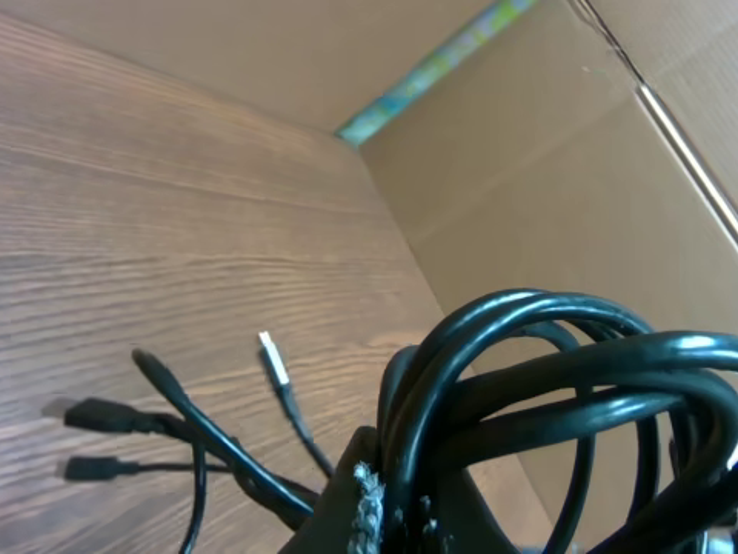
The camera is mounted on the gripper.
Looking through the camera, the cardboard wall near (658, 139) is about 65.9cm away.
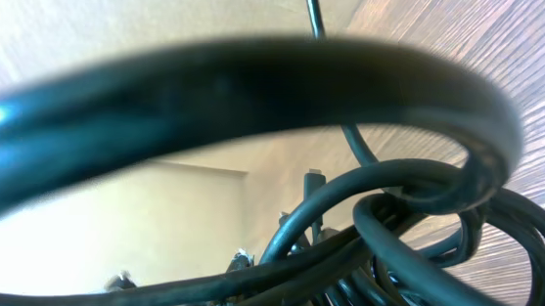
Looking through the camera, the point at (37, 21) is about 60.0cm away.
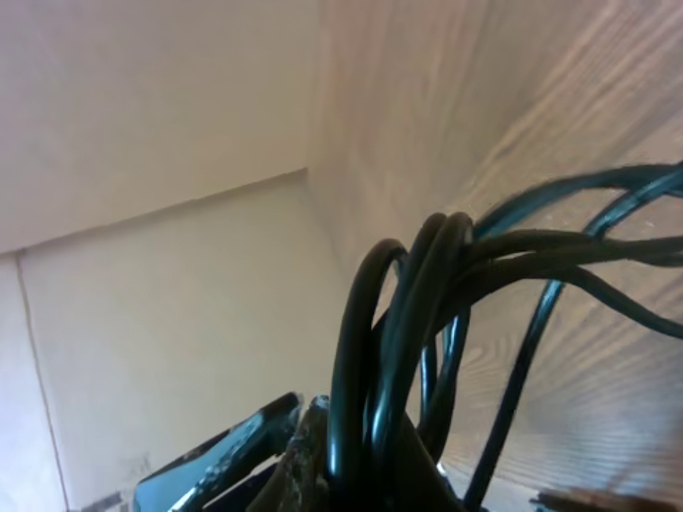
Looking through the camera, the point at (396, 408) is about 7.1cm away.
